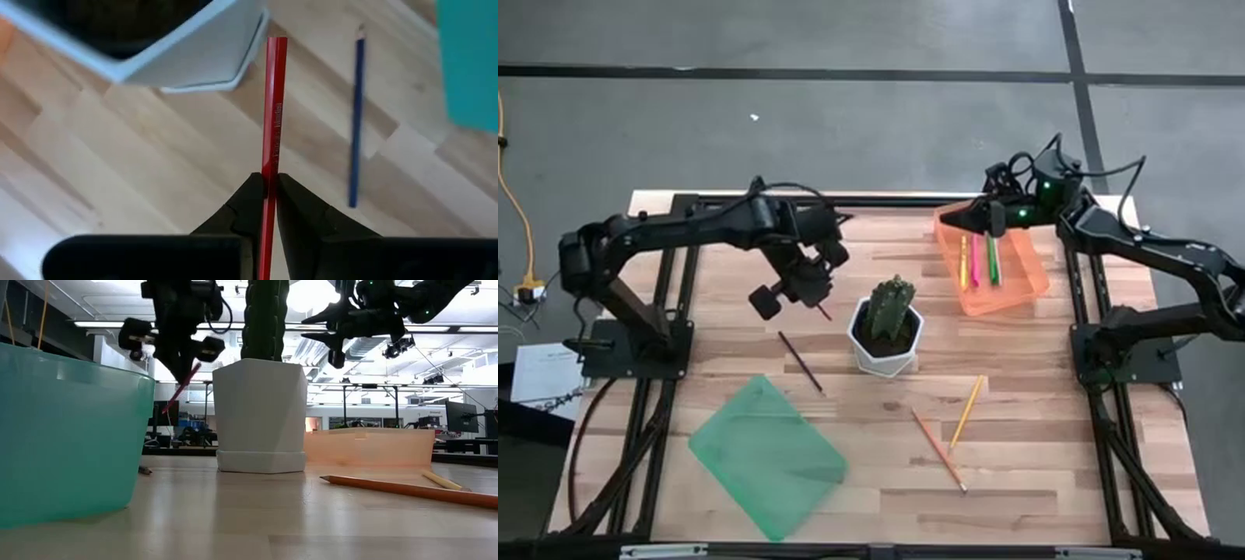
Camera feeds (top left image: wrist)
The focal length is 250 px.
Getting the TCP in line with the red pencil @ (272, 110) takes 0.2 centimeters left and 3.4 centimeters up.
